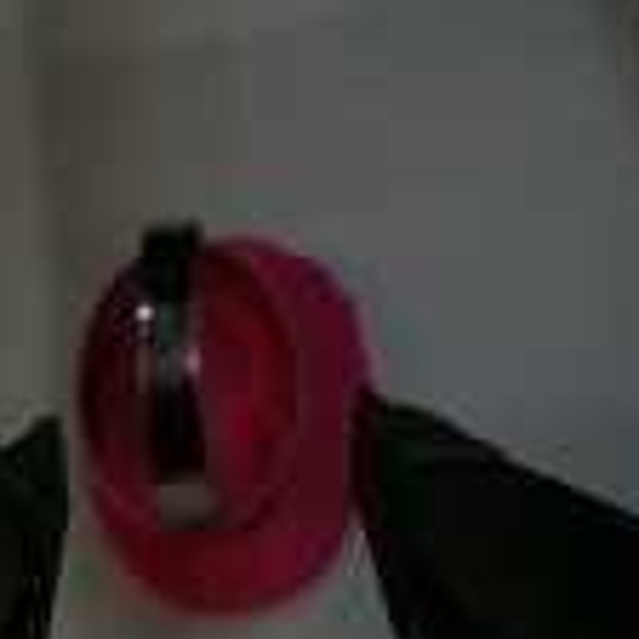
The depth at the point at 345,82 is 299 millimeters.
The point at 567,385 has a depth from the camera of 280 millimeters.
From the viewpoint of this photo, the point at 579,305 is 285 millimeters away.
Along the camera's viewing axis, the point at 310,48 is 301 millimeters out.
From the lens, the point at 151,196 is about 287 millimeters away.
